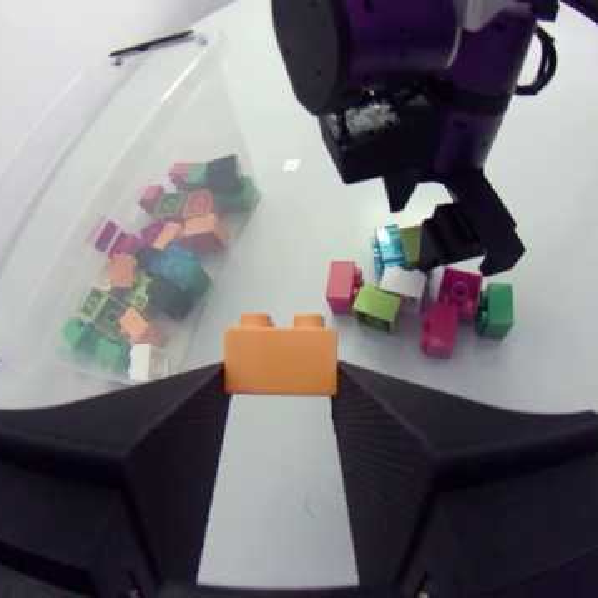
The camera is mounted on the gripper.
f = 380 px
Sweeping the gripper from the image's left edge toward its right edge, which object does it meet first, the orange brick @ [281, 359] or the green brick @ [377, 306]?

the orange brick

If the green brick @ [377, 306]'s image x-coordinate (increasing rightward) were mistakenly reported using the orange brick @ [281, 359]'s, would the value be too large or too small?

too small

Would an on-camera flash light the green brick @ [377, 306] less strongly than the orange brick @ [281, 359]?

yes

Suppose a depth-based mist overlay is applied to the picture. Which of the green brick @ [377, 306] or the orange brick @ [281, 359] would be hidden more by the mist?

the green brick

